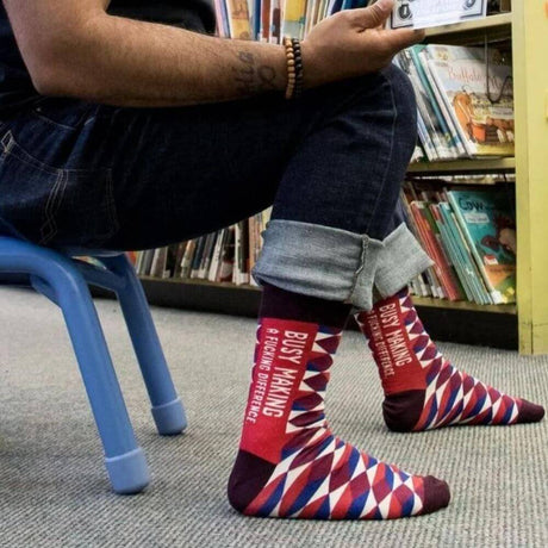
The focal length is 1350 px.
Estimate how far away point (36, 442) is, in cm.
200.8
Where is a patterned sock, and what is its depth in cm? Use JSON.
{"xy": [303, 431], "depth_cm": 160.3}
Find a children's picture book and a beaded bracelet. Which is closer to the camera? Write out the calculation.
Children's picture book: at (490, 237), depth: about 286.8 cm
Beaded bracelet: at (293, 68), depth: about 156.3 cm
Compare the depths: 156.3 < 286.8
Closer: beaded bracelet
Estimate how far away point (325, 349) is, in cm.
159.7
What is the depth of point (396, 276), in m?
1.92
